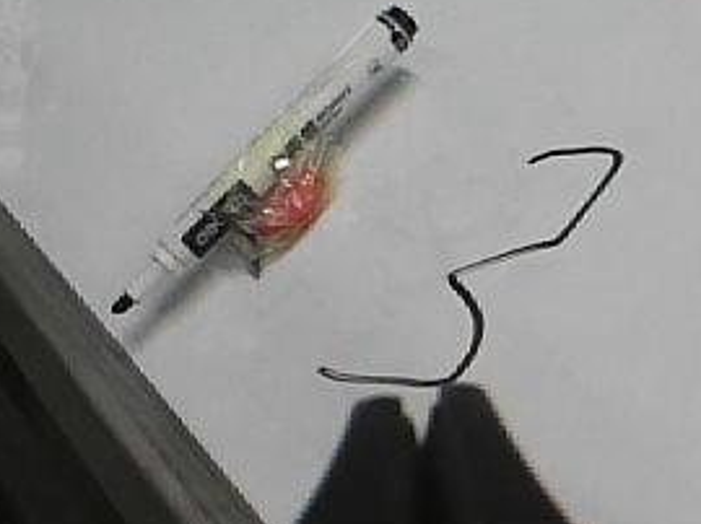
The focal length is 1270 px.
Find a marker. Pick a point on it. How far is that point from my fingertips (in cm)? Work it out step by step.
Where the fingertips would meet: at (433, 486), depth ≈ 11.7 cm
Marker: at (382, 40), depth ≈ 43.0 cm
Forward = object depth - fingertip depth = 43.0 - 11.7 = 31.3 cm
Right of the fingertips ≈ -1.5 cm
Down from the fingertips ≈ -6.6 cm
Distance = √(forward² + right² + down²) = √(31.3² + (-1.5)² + (-6.6)²) = 32.0 cm
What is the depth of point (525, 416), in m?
0.343
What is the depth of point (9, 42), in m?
0.593
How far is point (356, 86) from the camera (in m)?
0.428
